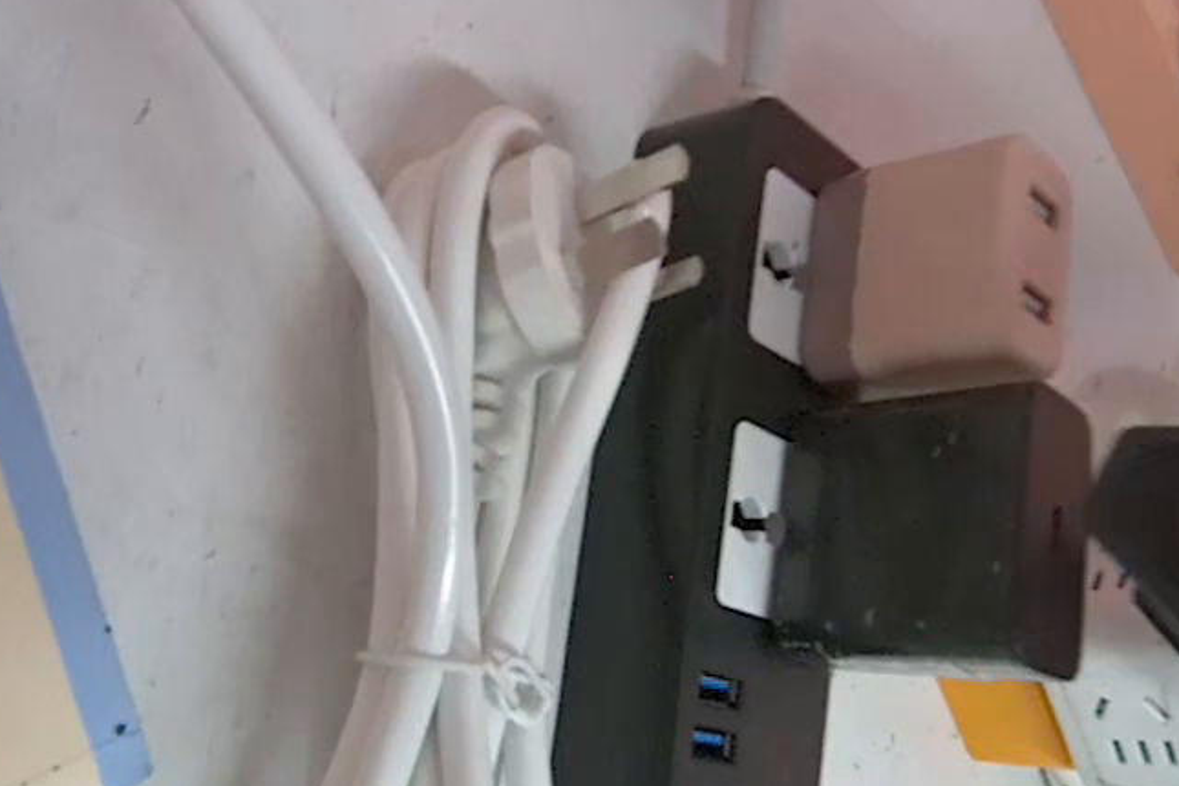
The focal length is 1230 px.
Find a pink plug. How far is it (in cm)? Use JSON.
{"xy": [942, 265], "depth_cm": 23.5}
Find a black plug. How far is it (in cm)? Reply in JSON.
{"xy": [933, 534], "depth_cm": 22.4}
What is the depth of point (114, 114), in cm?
17.8
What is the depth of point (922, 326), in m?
0.235
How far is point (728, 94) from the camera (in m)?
0.282
